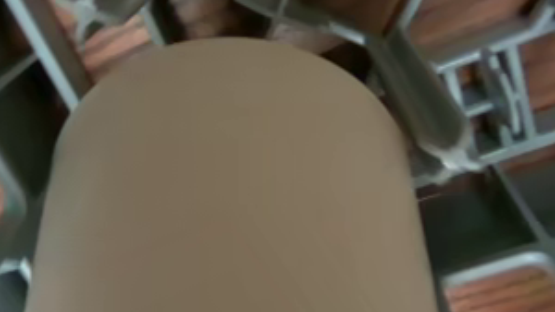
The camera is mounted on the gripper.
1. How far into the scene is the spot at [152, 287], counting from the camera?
roughly 7.0 cm
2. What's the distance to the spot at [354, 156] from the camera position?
roughly 9.0 cm
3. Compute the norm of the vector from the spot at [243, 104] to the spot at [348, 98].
roughly 1.9 cm
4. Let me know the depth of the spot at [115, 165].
roughly 8.4 cm
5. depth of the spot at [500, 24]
roughly 19.4 cm
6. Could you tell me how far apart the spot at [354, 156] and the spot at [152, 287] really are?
roughly 3.6 cm
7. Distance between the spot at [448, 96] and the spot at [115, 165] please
roughly 7.6 cm
